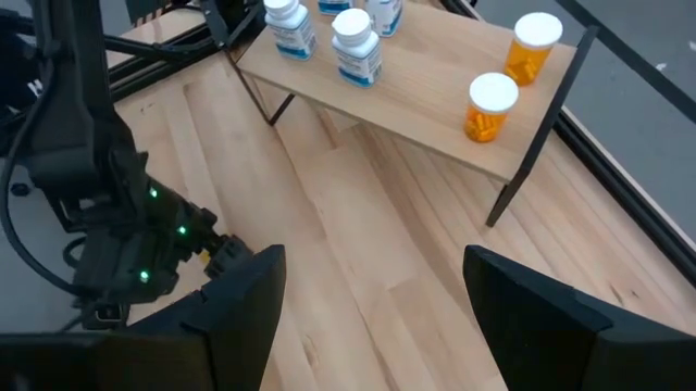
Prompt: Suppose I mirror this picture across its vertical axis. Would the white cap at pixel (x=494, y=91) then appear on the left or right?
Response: left

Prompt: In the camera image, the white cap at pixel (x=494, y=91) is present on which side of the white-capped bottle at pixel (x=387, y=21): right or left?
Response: right

